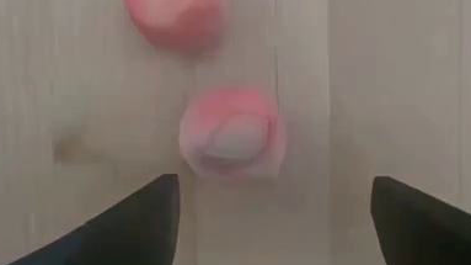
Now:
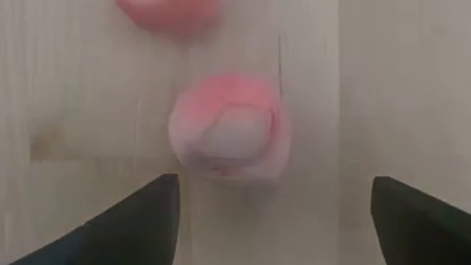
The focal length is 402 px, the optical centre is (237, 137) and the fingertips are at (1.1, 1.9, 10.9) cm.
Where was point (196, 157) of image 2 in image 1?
[202, 159]
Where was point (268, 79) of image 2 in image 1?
[265, 89]
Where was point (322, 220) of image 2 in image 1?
[317, 217]
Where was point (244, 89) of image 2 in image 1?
[244, 99]
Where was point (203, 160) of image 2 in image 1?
[208, 162]
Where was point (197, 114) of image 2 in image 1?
[203, 121]
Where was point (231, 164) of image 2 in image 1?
[233, 165]
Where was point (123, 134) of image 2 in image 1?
[137, 140]
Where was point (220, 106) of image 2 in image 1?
[224, 114]
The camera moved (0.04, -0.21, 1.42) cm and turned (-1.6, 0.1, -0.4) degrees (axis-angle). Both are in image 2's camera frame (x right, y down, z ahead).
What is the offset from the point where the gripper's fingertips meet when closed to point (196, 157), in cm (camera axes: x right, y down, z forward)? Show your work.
Same point in image 1: (202, 159)
Lens distortion: small
Corrected for the turn = (202, 159) rotated by (1.6, -0.1, 0.4) degrees = (201, 148)
Parallax in y = 148 - 157 = -9 px, too small to triangulate
Depth ≈ 9.8 cm
Right of the camera = (x - centre x) · depth / focal length = (196 - 237) · 9.8 / 402 = -1.0 cm
Down from the camera = (y - centre y) · depth / focal length = (157 - 137) · 9.8 / 402 = 0.5 cm
Offset = (right, down, depth) - fingertips = (-1.0, 0.5, 9.8) - (1.1, 1.9, 10.9) = (-2.1, -1.4, -1.1) cm
Between the fingers? maybe
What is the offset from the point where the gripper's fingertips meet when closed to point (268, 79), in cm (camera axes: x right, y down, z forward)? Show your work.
Same point in image 1: (265, 89)
Lens distortion: small
Corrected for the turn = (265, 89) rotated by (1.6, -0.1, 0.4) degrees = (265, 78)
Parallax in x = 265 - 268 = -3 px, too small to triangulate
Depth ≈ 12.1 cm
Right of the camera = (x - centre x) · depth / focal length = (268 - 237) · 12.1 / 402 = 0.9 cm
Down from the camera = (y - centre y) · depth / focal length = (79 - 137) · 12.1 / 402 = -1.7 cm
Offset = (right, down, depth) - fingertips = (0.9, -1.7, 12.1) - (1.1, 1.9, 10.9) = (-0.2, -3.6, 1.2) cm
Between the fingers? no
